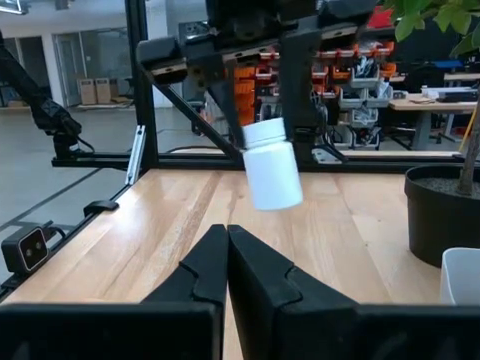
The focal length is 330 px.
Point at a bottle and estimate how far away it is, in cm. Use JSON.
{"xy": [269, 155], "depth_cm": 24.3}
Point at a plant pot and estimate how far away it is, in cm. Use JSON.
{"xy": [454, 221], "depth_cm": 35.4}
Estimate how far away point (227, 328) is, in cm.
31.0
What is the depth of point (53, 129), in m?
0.80
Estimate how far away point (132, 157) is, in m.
0.73
